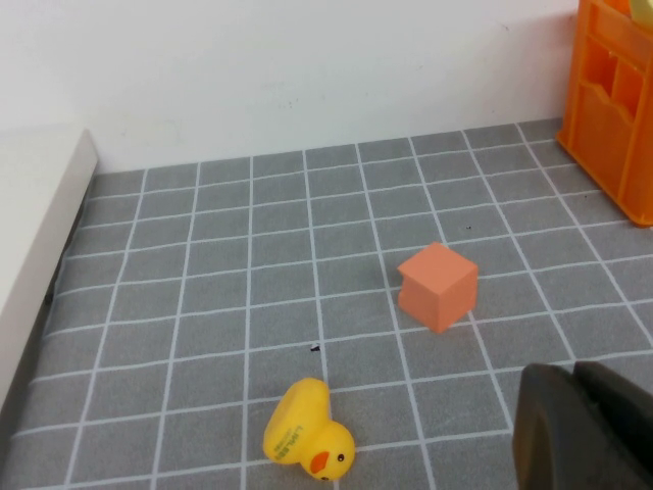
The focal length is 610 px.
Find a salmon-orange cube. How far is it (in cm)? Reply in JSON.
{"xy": [440, 287], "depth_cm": 38.0}
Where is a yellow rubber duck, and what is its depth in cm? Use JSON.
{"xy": [307, 441], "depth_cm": 30.6}
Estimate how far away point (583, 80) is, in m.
0.491
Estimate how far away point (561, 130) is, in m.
0.546
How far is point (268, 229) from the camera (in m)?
0.500
